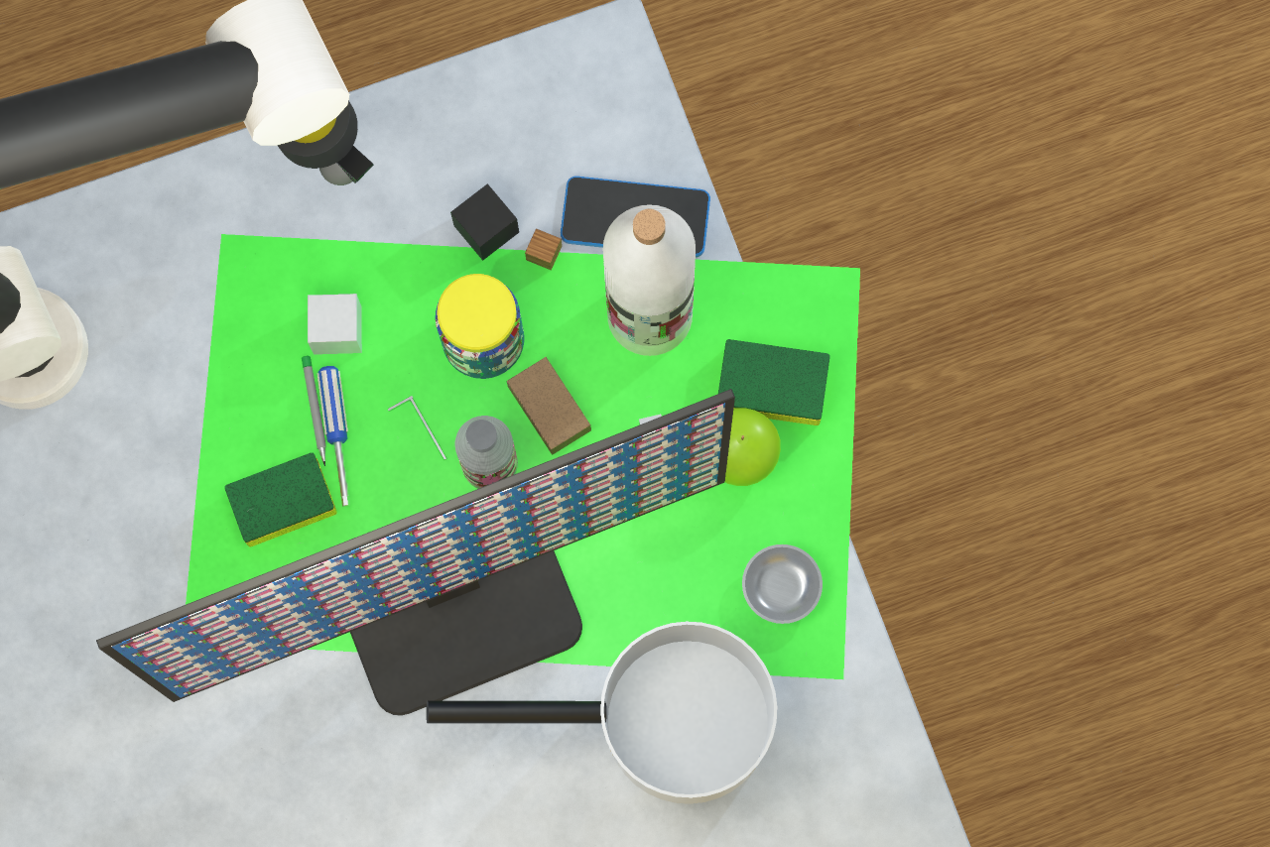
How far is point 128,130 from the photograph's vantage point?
2.283 m

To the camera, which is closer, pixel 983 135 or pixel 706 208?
pixel 706 208

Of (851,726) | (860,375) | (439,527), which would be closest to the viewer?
(439,527)

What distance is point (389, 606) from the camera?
2.550m

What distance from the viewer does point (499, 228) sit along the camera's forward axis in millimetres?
2741

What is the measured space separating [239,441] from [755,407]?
528 mm

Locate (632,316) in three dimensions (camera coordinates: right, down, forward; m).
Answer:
(-0.002, -0.104, 2.625)

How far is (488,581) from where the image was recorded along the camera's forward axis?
2.697 metres

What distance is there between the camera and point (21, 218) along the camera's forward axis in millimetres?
2799

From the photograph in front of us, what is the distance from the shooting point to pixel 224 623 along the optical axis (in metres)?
2.333

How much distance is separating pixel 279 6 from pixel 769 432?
0.667m

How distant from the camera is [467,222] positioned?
107.99 inches

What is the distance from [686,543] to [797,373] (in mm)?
206

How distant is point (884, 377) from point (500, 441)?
109.1 cm

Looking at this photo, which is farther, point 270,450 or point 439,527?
point 270,450

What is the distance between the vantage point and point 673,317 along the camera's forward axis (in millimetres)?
2641

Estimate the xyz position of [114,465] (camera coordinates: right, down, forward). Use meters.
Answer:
(-0.531, 0.043, 2.738)
